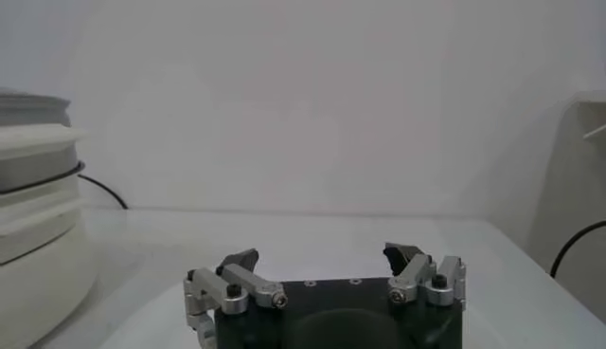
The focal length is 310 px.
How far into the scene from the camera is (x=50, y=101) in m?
0.294

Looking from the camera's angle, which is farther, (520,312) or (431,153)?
(431,153)

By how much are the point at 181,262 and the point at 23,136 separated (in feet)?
0.832

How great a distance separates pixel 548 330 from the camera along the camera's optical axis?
0.287 m

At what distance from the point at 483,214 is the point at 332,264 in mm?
319

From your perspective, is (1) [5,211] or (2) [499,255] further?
(2) [499,255]

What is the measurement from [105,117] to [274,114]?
347 millimetres

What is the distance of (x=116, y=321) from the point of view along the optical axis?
0.315 metres

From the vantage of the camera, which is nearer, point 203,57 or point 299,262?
point 299,262

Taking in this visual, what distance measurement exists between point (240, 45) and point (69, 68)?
34.6cm

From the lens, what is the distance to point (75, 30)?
0.561 m

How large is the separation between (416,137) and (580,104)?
0.805ft

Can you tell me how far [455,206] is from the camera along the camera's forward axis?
0.560 m

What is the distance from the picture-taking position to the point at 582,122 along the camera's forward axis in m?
0.480

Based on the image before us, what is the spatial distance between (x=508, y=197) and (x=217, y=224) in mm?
522

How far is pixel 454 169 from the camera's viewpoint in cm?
54.0

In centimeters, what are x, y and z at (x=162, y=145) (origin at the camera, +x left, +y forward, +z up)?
(28.0, 60.8, 6.8)

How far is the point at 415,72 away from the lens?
1.638 feet

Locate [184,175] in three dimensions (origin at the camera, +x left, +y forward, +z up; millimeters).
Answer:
(242, 620, 9)

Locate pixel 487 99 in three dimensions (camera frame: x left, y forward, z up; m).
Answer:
(-0.291, 0.497, 0.130)

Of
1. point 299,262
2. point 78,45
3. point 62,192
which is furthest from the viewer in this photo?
point 78,45

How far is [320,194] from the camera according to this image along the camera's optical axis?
0.592 metres

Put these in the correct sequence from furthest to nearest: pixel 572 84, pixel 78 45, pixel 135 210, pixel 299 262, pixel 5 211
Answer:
pixel 135 210 > pixel 78 45 > pixel 572 84 > pixel 299 262 > pixel 5 211
